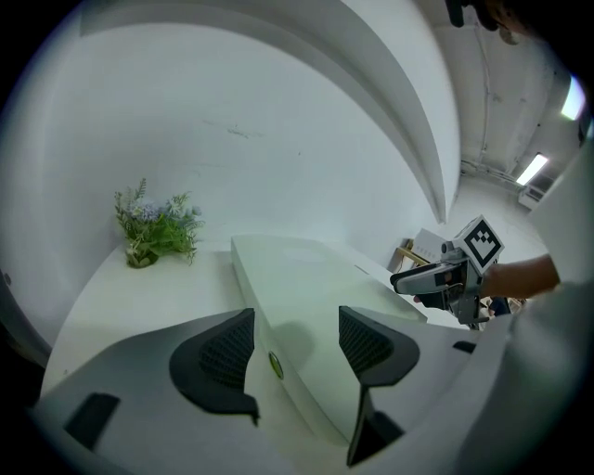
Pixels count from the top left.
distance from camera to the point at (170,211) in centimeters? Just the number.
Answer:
20.6
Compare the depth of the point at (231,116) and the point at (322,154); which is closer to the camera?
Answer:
point at (231,116)
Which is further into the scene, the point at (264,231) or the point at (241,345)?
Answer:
point at (264,231)
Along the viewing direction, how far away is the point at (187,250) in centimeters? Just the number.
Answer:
24.9
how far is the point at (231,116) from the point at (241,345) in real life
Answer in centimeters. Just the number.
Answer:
40.1
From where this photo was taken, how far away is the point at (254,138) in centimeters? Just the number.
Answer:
29.3
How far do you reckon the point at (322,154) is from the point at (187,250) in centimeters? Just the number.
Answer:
45.1
